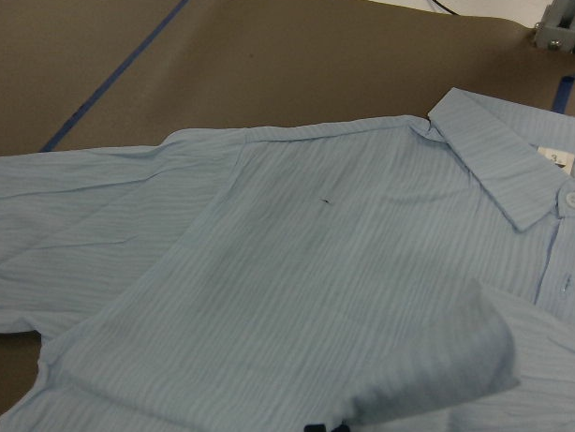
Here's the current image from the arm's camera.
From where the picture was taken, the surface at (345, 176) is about 342 millimeters away.
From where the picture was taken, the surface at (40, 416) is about 271 millimeters away.
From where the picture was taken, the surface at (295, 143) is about 365 millimeters away.
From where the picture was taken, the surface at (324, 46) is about 426 millimeters away.
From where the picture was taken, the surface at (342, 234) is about 315 millimeters away.
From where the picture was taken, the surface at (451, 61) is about 394 millimeters away.
